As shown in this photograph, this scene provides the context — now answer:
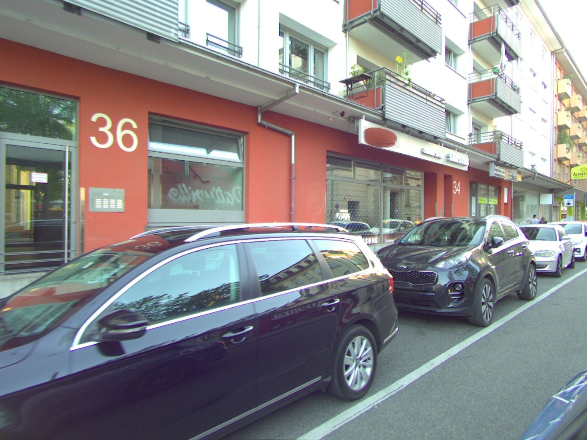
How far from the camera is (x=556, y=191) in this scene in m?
28.7

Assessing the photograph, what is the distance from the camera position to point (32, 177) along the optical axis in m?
5.38

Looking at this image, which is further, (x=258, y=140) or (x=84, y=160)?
(x=258, y=140)

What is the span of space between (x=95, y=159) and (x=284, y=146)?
454cm

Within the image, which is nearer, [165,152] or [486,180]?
[165,152]

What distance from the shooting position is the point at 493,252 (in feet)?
19.7

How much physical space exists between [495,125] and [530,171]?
405 centimetres

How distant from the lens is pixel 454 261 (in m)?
5.45

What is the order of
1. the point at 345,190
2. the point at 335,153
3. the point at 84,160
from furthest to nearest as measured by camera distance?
the point at 345,190
the point at 335,153
the point at 84,160

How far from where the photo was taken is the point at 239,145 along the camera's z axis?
330 inches

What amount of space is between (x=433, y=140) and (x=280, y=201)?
7.07 metres

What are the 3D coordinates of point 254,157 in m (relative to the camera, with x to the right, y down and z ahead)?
(-0.92, -1.40, 8.45)

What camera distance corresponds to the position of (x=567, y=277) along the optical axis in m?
9.93

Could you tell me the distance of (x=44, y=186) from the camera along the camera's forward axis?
5546 mm

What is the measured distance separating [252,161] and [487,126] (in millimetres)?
16783

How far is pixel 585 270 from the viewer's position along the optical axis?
11231 millimetres

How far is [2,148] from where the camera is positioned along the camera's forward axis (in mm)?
5124

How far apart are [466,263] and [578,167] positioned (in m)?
33.9

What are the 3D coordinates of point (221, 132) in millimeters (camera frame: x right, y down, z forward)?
(-1651, -1902, 8123)

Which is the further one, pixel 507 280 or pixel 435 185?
pixel 435 185

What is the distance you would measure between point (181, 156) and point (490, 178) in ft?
60.1

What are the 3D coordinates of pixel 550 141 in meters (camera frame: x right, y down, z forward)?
(20.93, -6.20, 31.10)

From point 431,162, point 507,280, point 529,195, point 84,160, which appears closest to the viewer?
point 84,160
